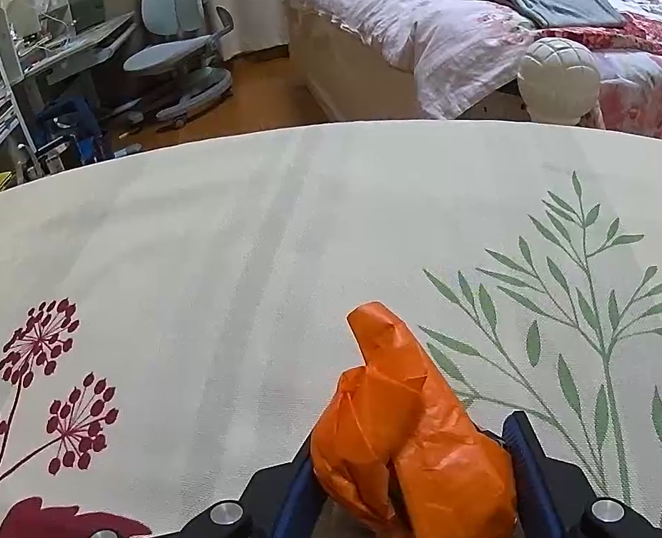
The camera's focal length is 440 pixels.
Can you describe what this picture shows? A gripper holds a crumpled orange wrapper over a table with a plant-patterned cloth, with a bed, a chair and a desk in the background.
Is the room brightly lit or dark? Brightly lit
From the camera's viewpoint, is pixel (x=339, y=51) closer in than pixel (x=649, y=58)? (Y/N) N
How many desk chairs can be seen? One
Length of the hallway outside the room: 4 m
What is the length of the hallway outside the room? The hallway outside the room is 4 m long.
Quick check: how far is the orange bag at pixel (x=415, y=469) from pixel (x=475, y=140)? 209 mm
